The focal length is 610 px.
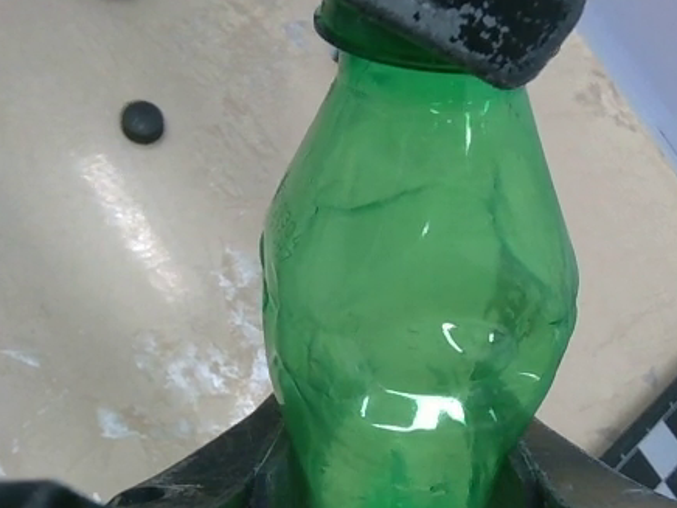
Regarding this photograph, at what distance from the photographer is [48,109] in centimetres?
46.2

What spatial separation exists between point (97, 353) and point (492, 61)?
1.301 ft

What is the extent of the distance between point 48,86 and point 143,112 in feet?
0.224

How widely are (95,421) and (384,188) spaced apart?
37.2 cm

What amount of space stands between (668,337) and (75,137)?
517 millimetres

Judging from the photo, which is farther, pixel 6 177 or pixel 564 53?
pixel 564 53

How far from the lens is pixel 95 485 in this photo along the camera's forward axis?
0.386 m

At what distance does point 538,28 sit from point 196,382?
0.390m

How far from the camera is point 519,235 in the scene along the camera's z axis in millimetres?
88

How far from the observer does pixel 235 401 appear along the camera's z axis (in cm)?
42.2

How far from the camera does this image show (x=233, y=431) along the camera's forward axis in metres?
0.103

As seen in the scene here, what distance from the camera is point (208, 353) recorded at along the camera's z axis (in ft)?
1.410

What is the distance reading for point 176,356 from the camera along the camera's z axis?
0.424 meters

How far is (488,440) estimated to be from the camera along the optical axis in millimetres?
93

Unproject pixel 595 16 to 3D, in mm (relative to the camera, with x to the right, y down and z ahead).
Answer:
(270, -249, 636)

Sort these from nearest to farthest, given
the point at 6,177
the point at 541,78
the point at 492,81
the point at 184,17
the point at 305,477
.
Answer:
the point at 492,81, the point at 305,477, the point at 6,177, the point at 184,17, the point at 541,78

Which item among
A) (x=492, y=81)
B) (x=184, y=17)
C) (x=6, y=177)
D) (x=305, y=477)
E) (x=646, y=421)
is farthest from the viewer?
(x=184, y=17)

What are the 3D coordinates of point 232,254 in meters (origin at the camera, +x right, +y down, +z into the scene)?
(-0.076, 0.001, 0.458)

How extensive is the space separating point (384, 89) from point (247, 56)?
0.463 meters

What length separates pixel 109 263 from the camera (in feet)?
1.428

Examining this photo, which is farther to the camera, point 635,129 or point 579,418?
point 635,129

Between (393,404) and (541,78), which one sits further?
(541,78)

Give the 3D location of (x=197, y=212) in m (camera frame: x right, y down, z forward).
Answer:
(-0.101, -0.030, 0.462)
